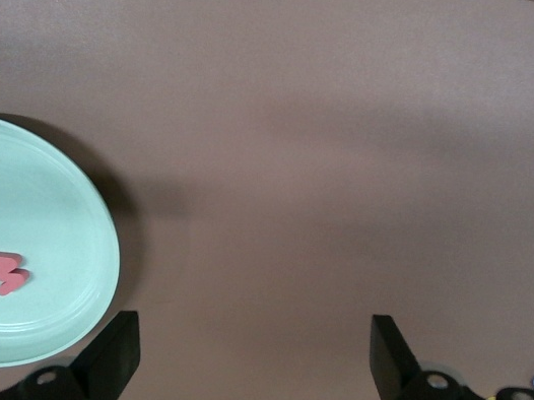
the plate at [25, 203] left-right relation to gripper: left
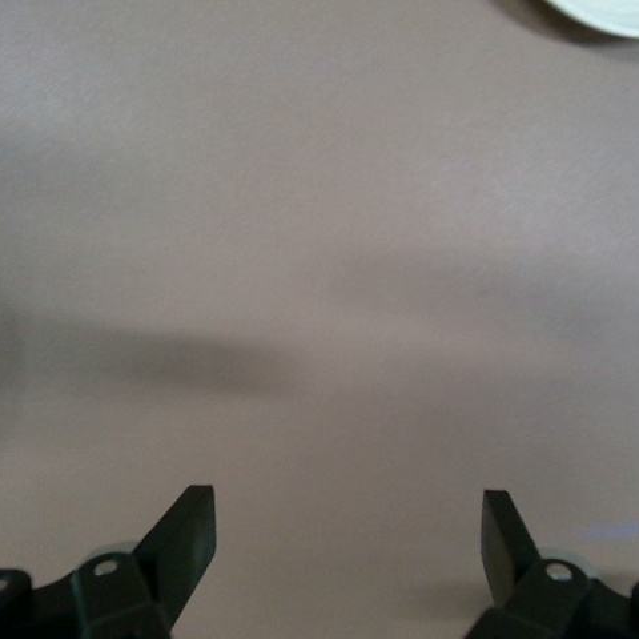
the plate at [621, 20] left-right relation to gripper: right
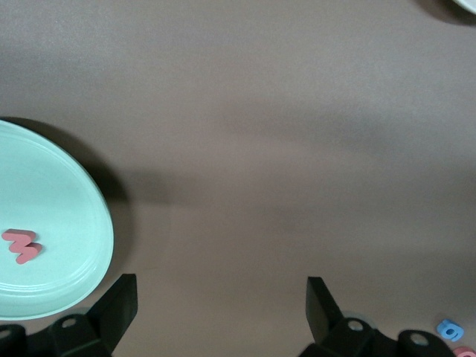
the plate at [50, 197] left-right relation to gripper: left
